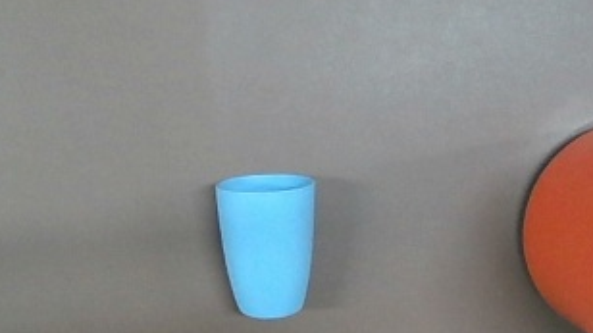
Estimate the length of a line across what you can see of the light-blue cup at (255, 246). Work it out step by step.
Real span ≈ 7.1 cm
Endpoints: (222, 246), (312, 246)
Apparent span = 312 − 222 = 90 px
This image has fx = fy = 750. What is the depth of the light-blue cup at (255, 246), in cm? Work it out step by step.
Distance = focal length × real span / apparent span = 750 × 7.1 / 90 = 59.2 cm
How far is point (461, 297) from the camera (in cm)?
64.9
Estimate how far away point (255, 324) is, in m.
0.650
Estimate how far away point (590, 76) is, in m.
0.617
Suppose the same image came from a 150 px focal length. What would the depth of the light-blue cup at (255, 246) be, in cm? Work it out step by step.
Distance = focal length × real span / apparent span = 150 × 7.1 / 90 = 11.8 cm
